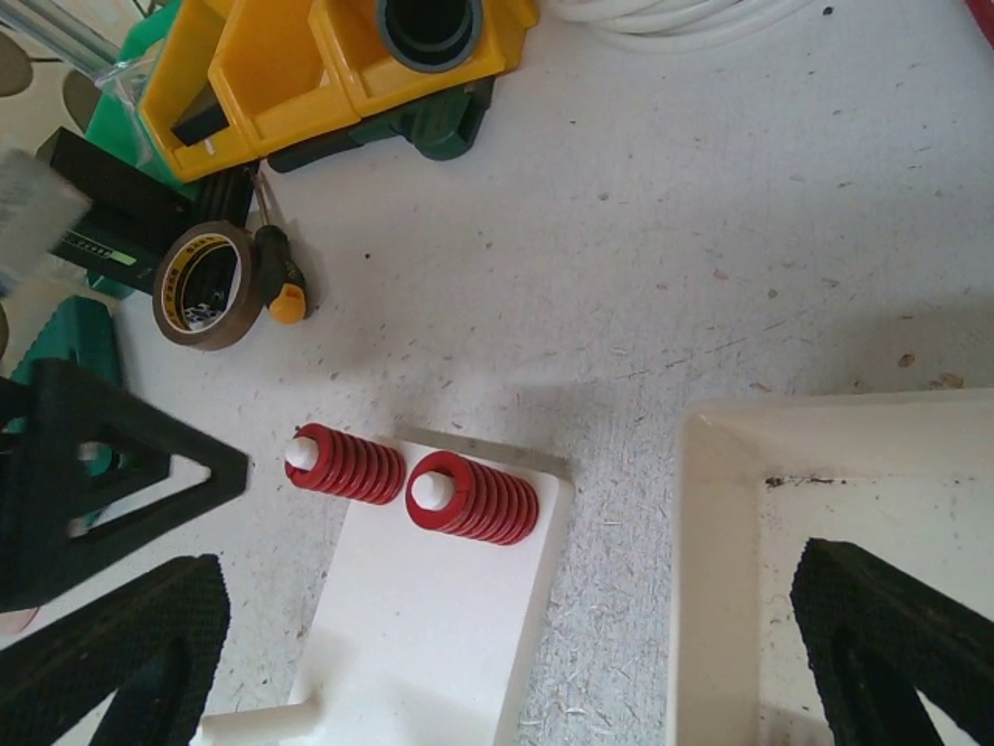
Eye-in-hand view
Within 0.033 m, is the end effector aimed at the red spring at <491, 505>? No
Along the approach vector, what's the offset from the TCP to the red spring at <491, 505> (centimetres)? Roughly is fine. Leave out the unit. 11
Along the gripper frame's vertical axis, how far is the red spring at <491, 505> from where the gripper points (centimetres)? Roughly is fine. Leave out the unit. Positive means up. -8
